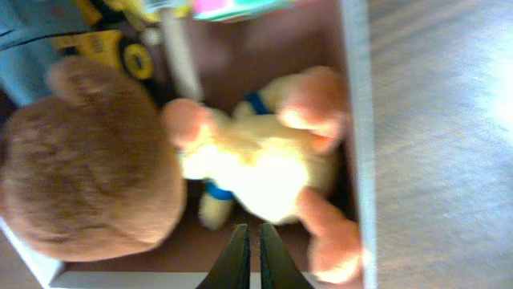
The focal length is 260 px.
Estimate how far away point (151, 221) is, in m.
0.122
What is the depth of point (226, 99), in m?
0.186
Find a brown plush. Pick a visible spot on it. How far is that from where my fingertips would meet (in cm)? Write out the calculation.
Where the fingertips would meet: pixel (254, 237), depth ≈ 9.5 cm
Brown plush: pixel (93, 195), depth ≈ 11.0 cm
Ahead = object depth - fingertip depth = 11.0 - 9.5 = 1.5 cm
Right of the fingertips ≈ -6.9 cm
Down from the fingertips ≈ -1.2 cm
Straight-line distance = sqrt(ahead^2 + right^2 + down^2) = sqrt(1.5^2 + (-6.9)^2 + (-1.2)^2) = 7.2 cm
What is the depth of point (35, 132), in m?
0.108
